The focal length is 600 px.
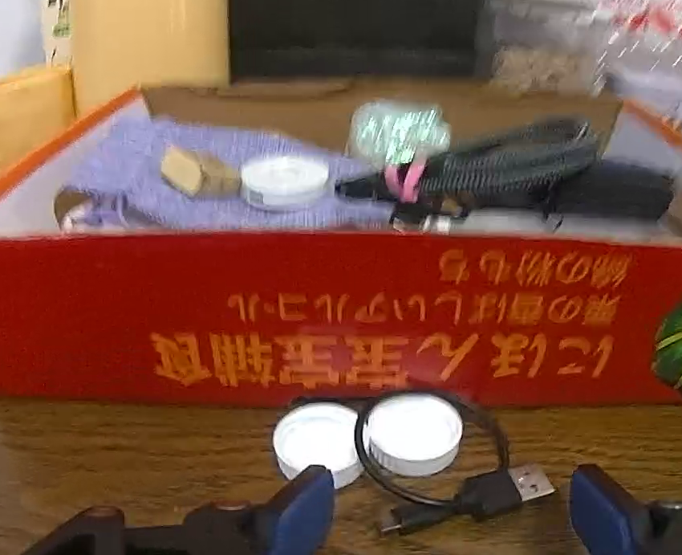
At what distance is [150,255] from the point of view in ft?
0.575

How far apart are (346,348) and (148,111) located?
0.268 meters

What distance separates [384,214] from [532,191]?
0.060 meters

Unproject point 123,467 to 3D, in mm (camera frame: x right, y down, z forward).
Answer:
(-75, 61, 186)

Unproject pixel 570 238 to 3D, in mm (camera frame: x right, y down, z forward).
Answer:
(66, -12, 166)

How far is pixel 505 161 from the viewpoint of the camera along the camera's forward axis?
228 millimetres

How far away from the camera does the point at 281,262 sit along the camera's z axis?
0.175 meters

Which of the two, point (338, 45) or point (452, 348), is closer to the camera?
point (452, 348)

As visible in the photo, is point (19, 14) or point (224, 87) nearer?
point (224, 87)

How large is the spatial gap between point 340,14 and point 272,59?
3.15 inches

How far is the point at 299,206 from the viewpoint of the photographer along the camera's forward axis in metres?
0.252

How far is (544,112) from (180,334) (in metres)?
0.283

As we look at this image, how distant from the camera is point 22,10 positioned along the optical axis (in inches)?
26.43

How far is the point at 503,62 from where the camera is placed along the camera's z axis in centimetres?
53.1

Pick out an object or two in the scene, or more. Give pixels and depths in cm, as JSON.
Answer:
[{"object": "white round tin", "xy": [282, 180], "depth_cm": 26.2}, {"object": "small tan block", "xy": [196, 174], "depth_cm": 23.4}]

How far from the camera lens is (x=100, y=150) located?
24.0cm

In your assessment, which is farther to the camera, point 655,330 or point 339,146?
point 339,146

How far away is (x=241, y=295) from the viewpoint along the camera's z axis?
0.595ft
